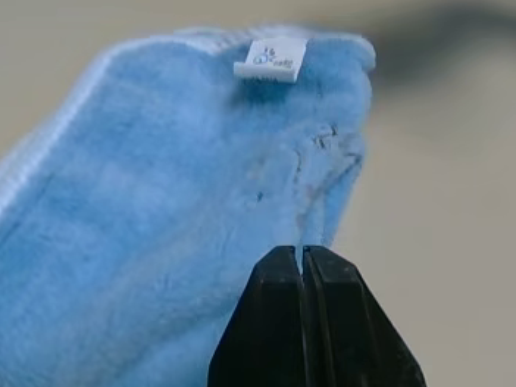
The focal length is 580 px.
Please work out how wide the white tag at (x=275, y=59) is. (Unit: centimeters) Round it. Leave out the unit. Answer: 2
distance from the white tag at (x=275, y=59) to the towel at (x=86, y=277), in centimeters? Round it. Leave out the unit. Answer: 12
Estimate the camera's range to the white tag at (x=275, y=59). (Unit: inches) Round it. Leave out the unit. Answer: 9
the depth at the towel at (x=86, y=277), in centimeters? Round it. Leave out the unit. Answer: 18
